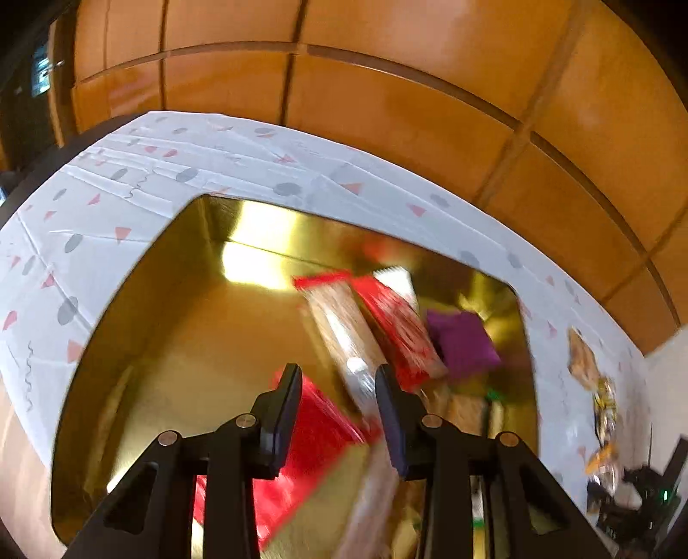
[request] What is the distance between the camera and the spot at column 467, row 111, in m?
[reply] 0.285 m
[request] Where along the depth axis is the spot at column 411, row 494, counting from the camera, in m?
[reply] 0.129 m
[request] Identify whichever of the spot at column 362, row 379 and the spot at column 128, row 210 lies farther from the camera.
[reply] the spot at column 128, row 210
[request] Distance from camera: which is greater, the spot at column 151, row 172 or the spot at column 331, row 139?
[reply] the spot at column 331, row 139
